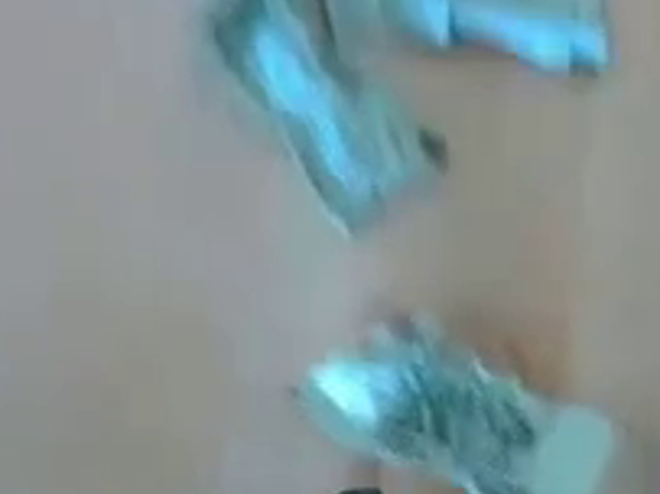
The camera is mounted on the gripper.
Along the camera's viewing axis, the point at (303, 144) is 20.2 cm out.
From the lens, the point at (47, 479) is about 19.1 cm away.
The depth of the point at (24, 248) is 19.7 cm.
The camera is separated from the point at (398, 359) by 19.8 cm.
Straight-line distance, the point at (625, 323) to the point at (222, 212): 8.3 cm.
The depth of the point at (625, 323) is 21.0 cm.
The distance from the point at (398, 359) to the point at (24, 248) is 7.0 cm.
